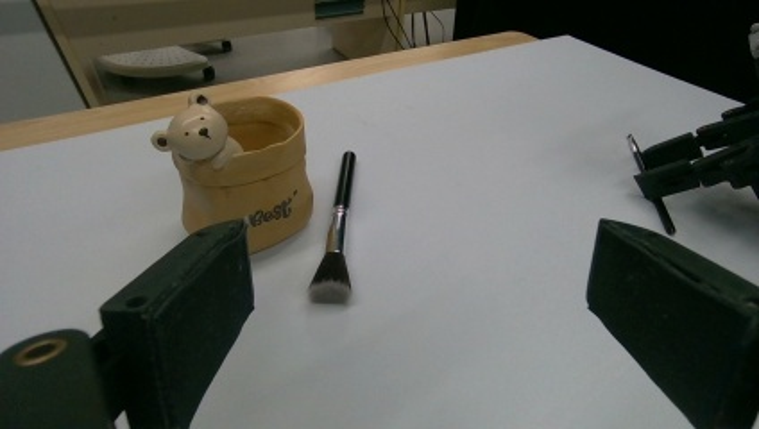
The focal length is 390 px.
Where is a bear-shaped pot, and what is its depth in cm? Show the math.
Position in the image: (244, 179)
Edge pixels: (181, 178), (305, 163)
Apparent size = sqrt((305 - 181)^2 + (178 - 163)^2) = 125 px
Actual size: about 7.0 cm
Distance = focal length * actual size / apparent size = 390 * 7.0 / 125 = 21.8 cm
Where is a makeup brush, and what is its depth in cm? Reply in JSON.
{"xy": [330, 283], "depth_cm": 22.6}
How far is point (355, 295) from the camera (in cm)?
23.9
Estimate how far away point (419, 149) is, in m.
0.36
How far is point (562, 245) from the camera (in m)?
0.28
